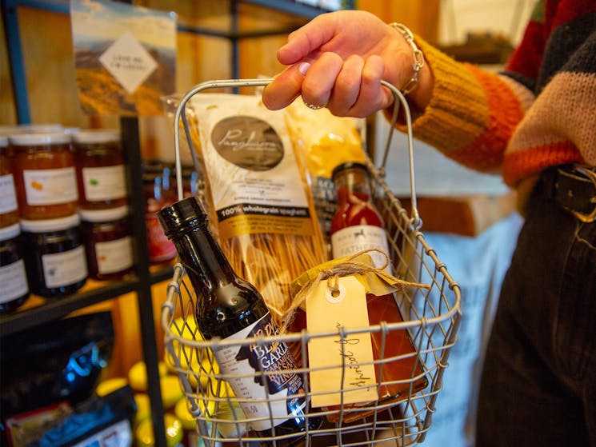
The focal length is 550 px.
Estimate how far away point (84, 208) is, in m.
0.685
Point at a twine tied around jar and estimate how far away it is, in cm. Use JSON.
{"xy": [338, 273], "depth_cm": 40.7}
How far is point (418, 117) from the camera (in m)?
0.567
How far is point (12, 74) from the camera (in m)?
0.780
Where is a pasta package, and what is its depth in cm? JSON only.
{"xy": [258, 195], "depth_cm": 50.2}
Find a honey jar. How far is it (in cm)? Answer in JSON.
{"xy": [44, 175], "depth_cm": 62.1}
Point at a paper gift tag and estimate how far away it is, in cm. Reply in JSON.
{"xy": [338, 346], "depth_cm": 38.4}
